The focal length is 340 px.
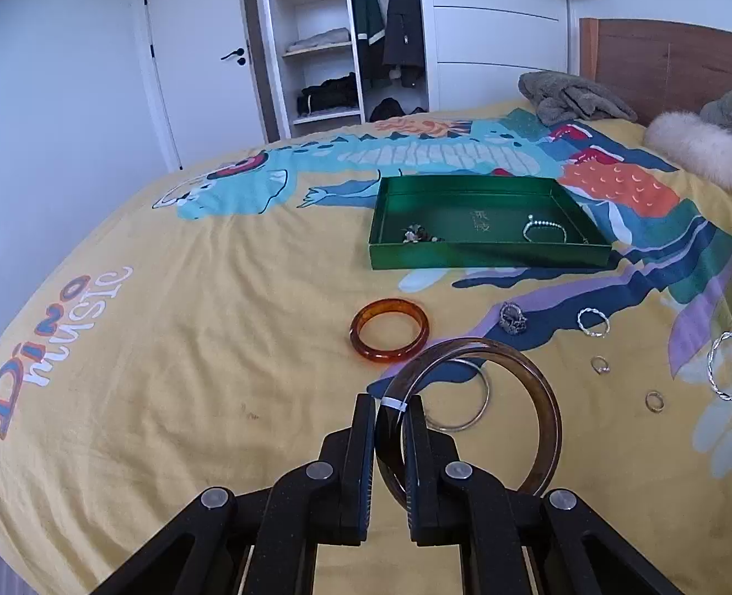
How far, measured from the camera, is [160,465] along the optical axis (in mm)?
223

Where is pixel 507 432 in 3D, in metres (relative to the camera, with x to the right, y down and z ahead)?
(0.107, 0.102, 0.228)

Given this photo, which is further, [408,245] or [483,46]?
[483,46]

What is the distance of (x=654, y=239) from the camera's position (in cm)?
36.0

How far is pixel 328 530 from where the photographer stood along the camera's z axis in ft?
0.20

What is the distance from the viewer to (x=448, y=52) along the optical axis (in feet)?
4.05

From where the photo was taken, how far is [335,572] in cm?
16.4

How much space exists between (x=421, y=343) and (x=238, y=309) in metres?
0.21

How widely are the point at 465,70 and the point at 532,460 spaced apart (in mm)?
1638

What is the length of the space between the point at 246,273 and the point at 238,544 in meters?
0.40

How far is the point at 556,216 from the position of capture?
17.76 inches

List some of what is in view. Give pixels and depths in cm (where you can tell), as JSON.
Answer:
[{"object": "bead bracelet", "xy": [543, 229]}, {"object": "wooden headboard", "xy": [673, 58]}, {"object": "amber bangle", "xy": [389, 331]}, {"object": "fur-trimmed jacket", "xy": [711, 154]}, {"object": "open wardrobe", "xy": [348, 33], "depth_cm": 129.6}, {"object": "grey towel", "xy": [574, 96], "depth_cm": 67.9}]

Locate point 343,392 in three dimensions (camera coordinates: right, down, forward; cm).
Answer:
(-2.0, 8.0, 28.0)

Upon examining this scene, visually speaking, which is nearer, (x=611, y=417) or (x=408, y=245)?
(x=611, y=417)

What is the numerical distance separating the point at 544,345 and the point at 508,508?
25.5 cm

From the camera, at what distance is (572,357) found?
0.26 meters

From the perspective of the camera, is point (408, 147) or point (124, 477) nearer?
point (124, 477)

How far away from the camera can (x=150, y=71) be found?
1.64 m
